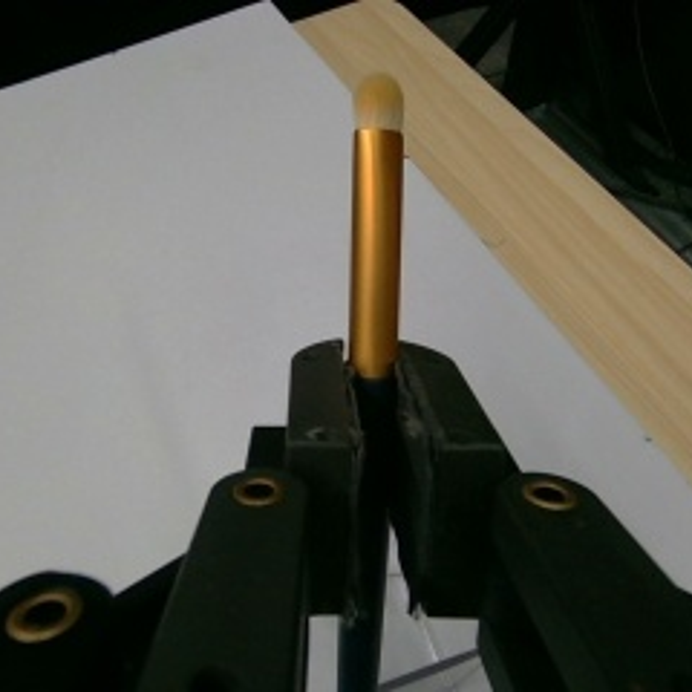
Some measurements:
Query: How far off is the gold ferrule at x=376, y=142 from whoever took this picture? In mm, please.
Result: 91
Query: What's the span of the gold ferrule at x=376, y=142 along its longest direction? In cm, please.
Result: 3.7
